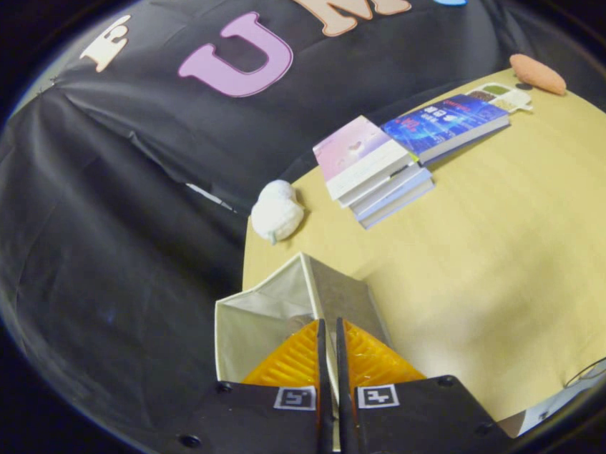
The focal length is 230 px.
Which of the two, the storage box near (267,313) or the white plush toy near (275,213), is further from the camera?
The white plush toy.

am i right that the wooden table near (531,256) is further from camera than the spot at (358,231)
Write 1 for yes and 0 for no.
0

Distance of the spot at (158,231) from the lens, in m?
Looks like 0.678 m.

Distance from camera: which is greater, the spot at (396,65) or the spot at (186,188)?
The spot at (186,188) is further away.

